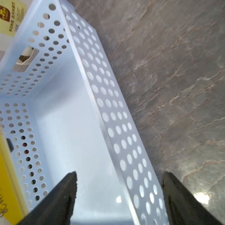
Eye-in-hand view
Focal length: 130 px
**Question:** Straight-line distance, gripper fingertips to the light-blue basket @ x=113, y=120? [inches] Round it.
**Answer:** ~2 inches

